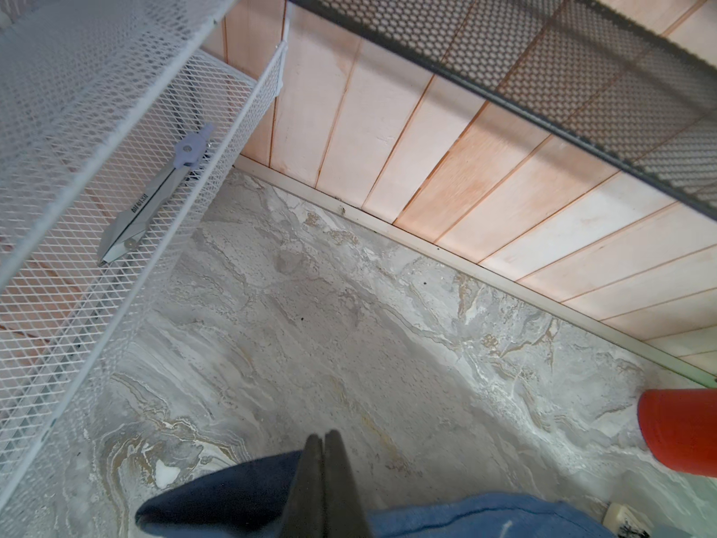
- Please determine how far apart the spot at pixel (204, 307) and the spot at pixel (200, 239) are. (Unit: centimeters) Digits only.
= 7.5
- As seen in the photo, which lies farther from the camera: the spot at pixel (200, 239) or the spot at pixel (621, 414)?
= spot at pixel (621, 414)
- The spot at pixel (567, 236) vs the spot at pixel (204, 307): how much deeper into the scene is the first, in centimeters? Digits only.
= 8.2
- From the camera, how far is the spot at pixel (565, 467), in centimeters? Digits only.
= 36.8
